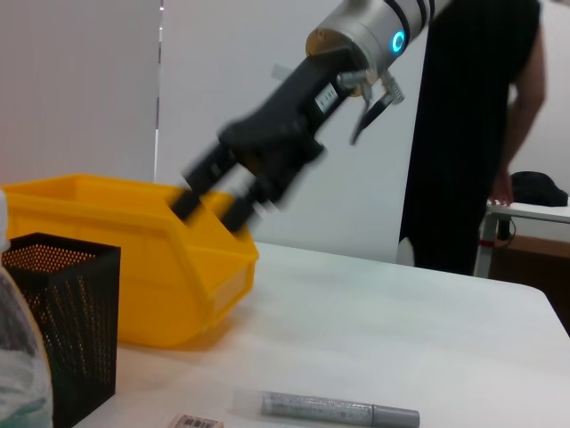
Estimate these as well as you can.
- How much distance separates the camera from the point at (389,290)?
- Roughly 66.8 centimeters.
- What's the as-the-crow-flies distance from the point at (248,318) to the point at (62,388)?
- Roughly 23.5 centimeters.
- which one closer to camera, the point at (376,378) or the point at (82,61)?
- The point at (376,378).
- Give the depth of the point at (62,388) relative to the camera.
- Roughly 33.1 centimeters.
- how far is the point at (331,384) from the point at (389,290) in real life
- Roughly 26.1 centimeters.
